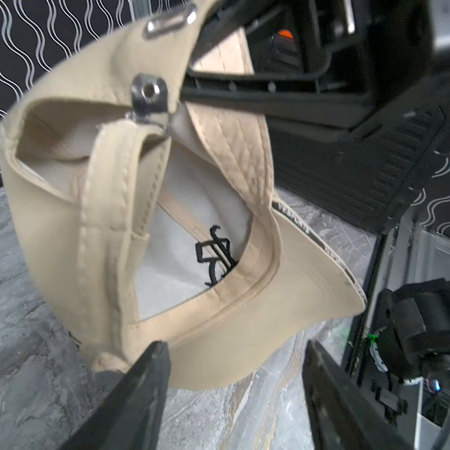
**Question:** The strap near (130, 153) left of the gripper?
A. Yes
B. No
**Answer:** A.

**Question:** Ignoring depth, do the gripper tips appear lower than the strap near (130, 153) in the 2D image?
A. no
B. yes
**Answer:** B.

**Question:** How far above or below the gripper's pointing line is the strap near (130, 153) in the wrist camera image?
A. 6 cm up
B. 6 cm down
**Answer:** A.

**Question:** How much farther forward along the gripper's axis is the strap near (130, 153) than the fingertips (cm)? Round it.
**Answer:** 3 cm.

